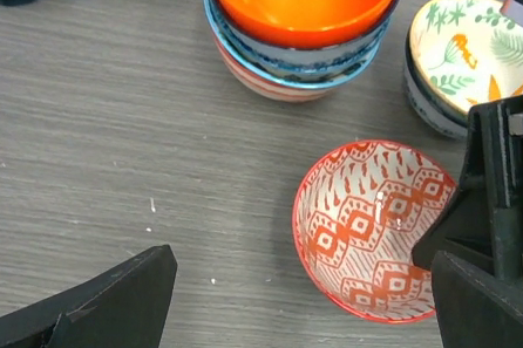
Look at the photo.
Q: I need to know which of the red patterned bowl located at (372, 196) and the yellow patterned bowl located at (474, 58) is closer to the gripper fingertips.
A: the red patterned bowl
